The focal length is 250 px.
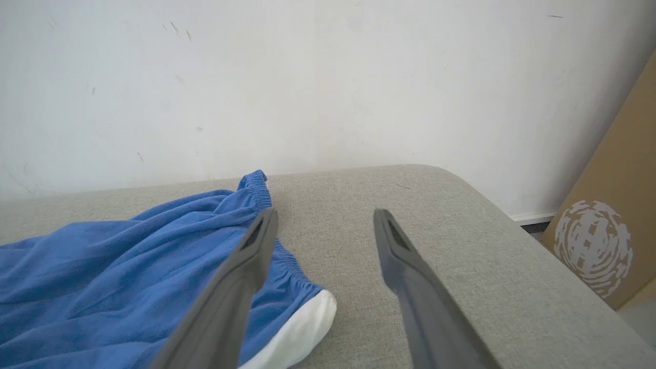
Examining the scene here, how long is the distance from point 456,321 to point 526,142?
700 mm

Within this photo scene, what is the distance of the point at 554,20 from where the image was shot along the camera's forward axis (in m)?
0.435

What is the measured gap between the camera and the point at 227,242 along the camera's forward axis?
0.215m

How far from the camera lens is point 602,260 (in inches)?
21.64

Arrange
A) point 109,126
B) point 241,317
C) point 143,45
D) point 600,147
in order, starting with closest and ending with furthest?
1. point 241,317
2. point 143,45
3. point 109,126
4. point 600,147

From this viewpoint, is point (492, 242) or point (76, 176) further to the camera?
point (76, 176)

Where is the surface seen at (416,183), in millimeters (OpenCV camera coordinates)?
(137, -1, 375)

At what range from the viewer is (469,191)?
362 mm

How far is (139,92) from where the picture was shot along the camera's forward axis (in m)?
0.417

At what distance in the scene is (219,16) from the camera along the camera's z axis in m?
0.373

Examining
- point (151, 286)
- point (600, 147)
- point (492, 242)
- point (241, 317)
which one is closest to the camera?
point (241, 317)

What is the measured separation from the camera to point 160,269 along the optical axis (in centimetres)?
20.0

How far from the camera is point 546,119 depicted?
557 millimetres

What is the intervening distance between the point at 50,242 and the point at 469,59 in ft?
2.034

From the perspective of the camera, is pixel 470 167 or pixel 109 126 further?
pixel 470 167

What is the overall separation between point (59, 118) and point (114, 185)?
0.149 metres

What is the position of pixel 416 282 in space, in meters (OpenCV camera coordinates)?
(0.026, 0.028, 0.072)

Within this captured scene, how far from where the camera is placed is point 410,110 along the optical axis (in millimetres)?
501

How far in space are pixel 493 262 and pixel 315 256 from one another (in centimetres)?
17.4

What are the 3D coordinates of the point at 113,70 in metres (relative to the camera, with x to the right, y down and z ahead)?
(-0.338, -0.182, 0.394)

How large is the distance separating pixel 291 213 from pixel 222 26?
1.021 ft

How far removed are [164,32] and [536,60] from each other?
664mm

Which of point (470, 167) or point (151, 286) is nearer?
point (151, 286)
